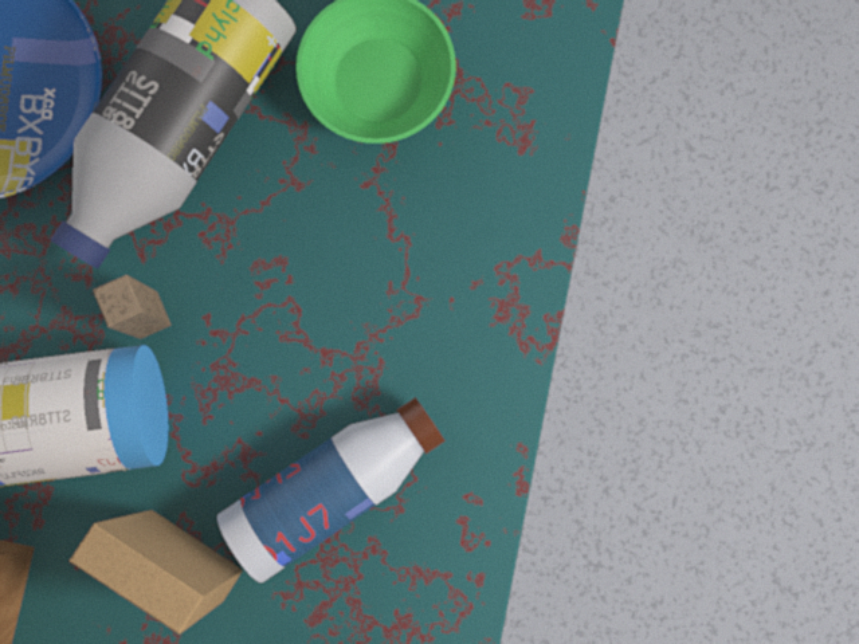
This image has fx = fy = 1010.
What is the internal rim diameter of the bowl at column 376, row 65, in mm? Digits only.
87
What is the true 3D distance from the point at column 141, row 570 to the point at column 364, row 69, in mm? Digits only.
315
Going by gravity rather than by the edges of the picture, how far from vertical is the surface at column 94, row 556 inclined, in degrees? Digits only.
90
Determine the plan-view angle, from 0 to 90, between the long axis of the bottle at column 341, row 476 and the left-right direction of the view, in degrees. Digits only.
34
